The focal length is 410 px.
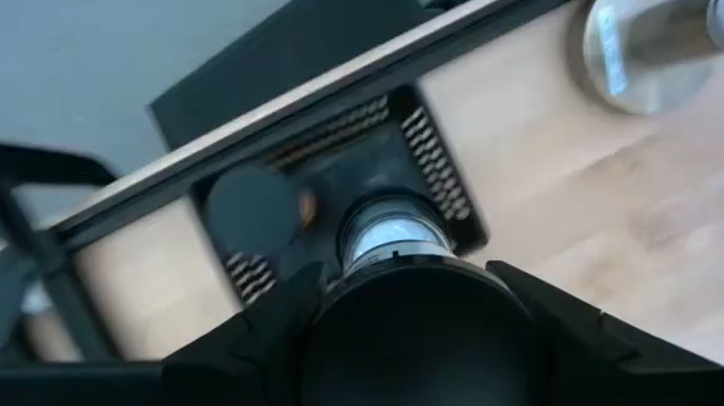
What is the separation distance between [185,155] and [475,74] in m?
0.209

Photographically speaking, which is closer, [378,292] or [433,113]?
[378,292]

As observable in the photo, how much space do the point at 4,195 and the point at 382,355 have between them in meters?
0.297

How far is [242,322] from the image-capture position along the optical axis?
0.071 m

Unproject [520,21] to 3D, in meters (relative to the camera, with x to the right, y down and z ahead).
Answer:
(0.110, -0.125, 0.279)

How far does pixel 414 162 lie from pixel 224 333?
225mm

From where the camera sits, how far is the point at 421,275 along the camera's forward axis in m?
0.071

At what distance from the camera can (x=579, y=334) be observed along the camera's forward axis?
0.215 feet

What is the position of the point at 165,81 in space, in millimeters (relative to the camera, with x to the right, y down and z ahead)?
(-546, -340, 1133)

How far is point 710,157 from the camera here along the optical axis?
0.286 metres

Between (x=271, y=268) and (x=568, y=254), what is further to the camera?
(x=568, y=254)

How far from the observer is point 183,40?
3.692ft

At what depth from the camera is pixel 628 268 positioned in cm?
28.8

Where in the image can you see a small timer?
[392,229]

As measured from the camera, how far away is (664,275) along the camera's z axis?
28.8cm

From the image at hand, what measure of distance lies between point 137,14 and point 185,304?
44.61 inches

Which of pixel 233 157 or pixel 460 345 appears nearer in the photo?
pixel 460 345

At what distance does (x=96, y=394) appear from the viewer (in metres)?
0.036
